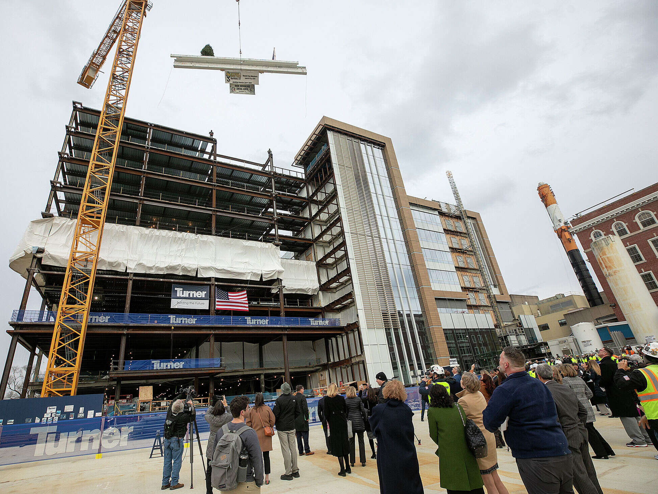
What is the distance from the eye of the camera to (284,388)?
805 centimetres

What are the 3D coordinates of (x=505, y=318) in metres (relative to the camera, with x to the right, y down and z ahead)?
(28.82, 11.62, 54.43)

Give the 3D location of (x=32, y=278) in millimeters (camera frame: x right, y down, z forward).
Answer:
(-24727, 2601, 27468)

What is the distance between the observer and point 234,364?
36902 millimetres

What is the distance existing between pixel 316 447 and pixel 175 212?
34349 millimetres

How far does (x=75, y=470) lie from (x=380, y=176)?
41.3 meters

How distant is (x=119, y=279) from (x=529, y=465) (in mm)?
34972

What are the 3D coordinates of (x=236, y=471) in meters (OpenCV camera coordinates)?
(-1.21, 2.93, 4.33)

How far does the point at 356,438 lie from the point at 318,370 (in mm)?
28852

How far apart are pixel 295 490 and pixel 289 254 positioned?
43.5m

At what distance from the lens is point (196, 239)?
34.5 meters

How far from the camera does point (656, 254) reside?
3679cm

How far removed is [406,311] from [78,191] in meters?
35.4

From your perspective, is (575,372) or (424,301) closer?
(575,372)

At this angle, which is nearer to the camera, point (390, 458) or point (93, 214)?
point (390, 458)

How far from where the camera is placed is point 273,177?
43205 mm

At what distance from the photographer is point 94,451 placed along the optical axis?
12.8m

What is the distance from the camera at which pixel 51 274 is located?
2857 centimetres

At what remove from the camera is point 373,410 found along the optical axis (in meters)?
4.62

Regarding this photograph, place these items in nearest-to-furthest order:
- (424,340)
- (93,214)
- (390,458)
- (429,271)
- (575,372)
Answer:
(390,458)
(575,372)
(93,214)
(424,340)
(429,271)

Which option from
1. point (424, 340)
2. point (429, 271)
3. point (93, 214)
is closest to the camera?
point (93, 214)

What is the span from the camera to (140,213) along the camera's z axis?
34687 mm
